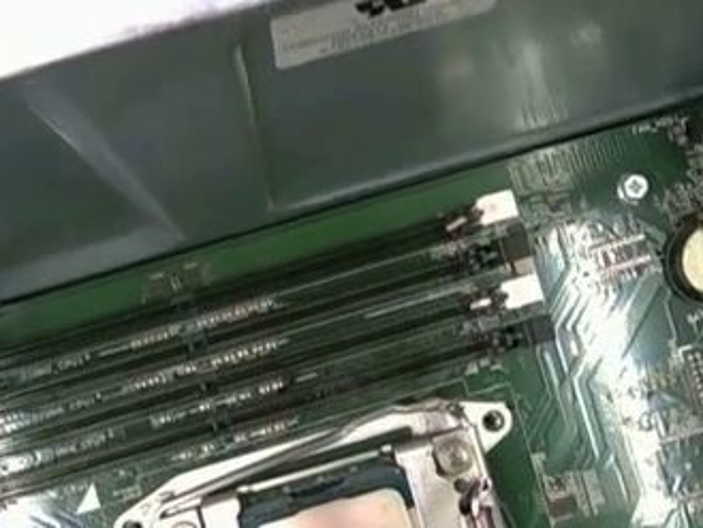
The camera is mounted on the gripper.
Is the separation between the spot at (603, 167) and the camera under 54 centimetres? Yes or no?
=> yes
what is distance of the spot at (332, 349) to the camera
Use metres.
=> 0.211 metres
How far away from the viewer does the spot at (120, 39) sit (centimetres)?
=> 6.7 centimetres
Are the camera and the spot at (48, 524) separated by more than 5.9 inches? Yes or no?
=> yes
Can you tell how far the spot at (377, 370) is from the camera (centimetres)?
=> 21.1 centimetres
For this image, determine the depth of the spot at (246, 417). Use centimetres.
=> 20.8 centimetres
